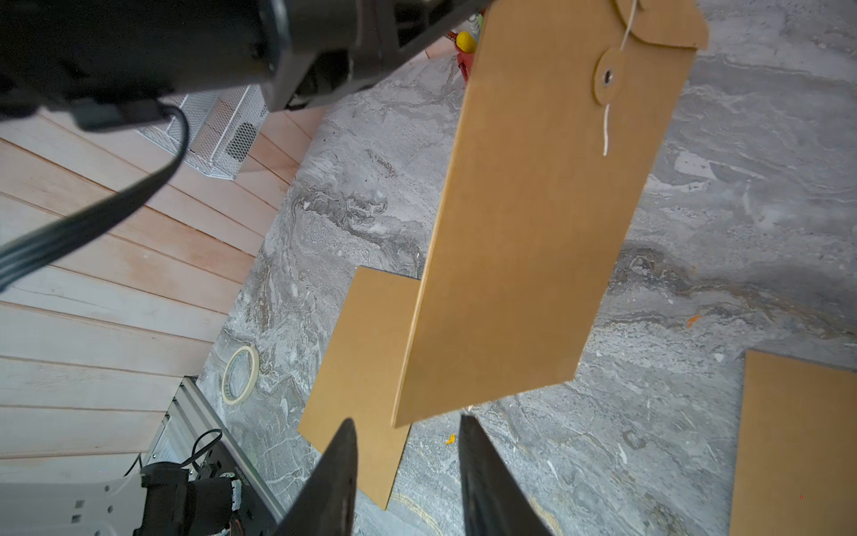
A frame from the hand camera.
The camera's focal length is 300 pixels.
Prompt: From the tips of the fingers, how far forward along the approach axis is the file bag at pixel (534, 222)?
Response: 2.5in

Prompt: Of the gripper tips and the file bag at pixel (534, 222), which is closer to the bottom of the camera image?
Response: The gripper tips

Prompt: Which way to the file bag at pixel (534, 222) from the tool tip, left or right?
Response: Right

